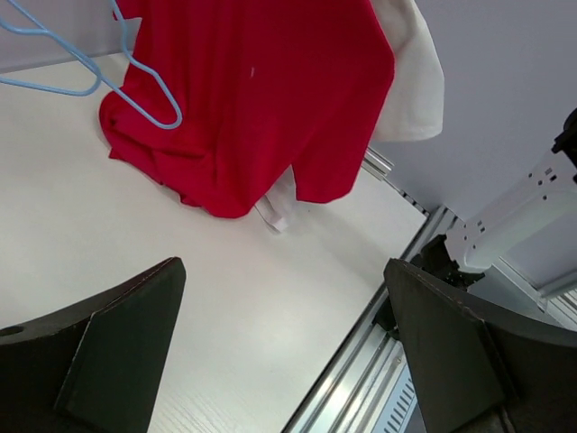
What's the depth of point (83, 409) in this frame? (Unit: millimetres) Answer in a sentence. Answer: It's about 77 millimetres away.
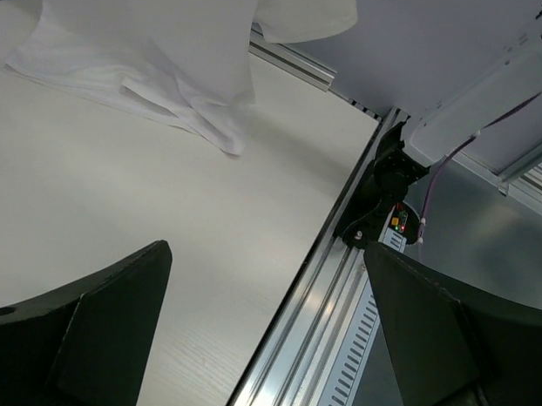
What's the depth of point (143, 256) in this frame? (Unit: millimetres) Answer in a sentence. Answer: It's about 120 millimetres away.
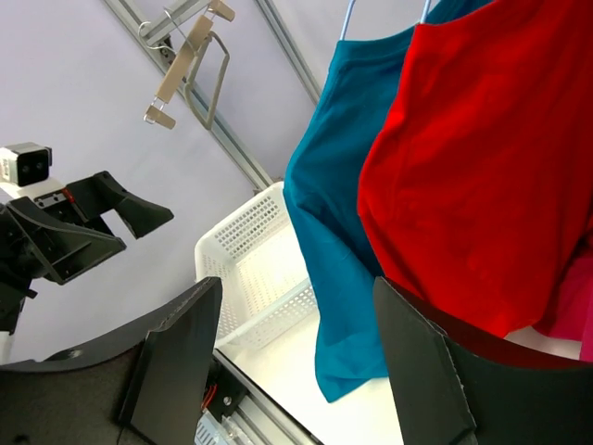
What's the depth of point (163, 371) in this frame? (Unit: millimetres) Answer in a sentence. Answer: It's about 72 millimetres away.
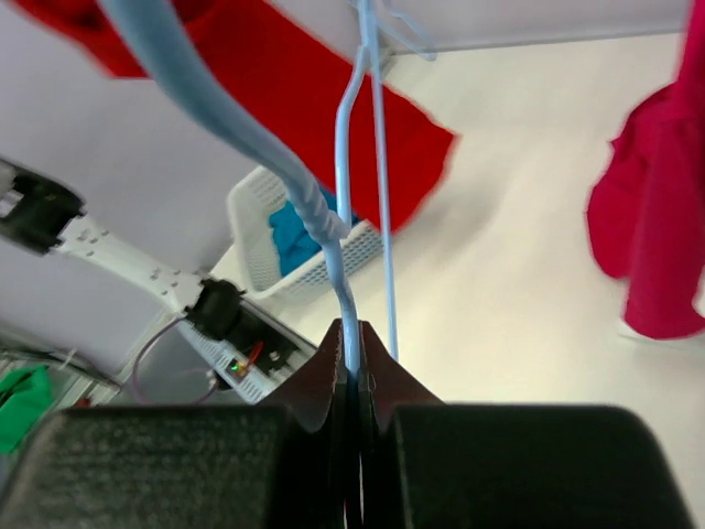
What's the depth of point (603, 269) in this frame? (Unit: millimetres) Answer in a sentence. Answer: It's about 507 millimetres away.
